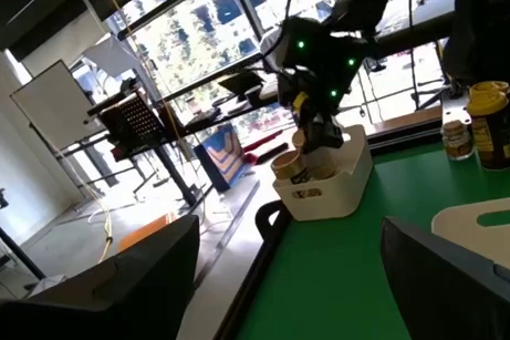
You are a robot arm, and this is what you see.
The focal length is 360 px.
> Give me the longest visible dimension of the yellow-lidded jar seen at (488, 106). Give it in mm. Leave out the unit.
115
> Estimate depth: the yellow-lidded jar seen at (488, 106). Give it in mm. Leave out the unit.
489
